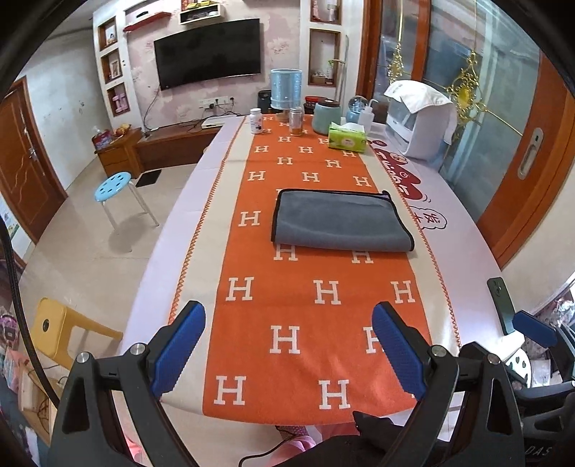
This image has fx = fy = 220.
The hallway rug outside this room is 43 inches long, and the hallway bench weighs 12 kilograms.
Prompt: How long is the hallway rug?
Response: 43 inches

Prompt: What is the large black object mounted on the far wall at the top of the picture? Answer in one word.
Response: Television

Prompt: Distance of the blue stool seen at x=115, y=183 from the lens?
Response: ~112.4 cm

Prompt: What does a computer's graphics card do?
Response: It produces the images that are shown on the screen.

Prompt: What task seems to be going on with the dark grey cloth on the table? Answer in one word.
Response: Folding

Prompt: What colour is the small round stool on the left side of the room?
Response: The small round stool is blue.

